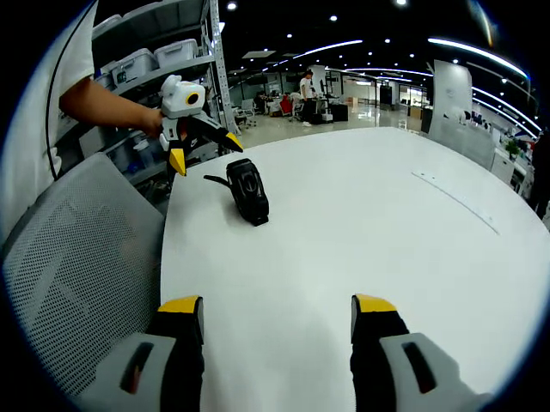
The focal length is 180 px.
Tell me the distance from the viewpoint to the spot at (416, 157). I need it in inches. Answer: Its depth is about 18.0 inches.
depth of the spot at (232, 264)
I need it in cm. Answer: Roughly 22.4 centimeters.
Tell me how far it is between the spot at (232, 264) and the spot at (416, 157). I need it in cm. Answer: It's about 62.0 centimeters.
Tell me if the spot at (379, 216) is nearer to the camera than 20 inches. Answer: Yes
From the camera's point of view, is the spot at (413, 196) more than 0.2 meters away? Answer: Yes
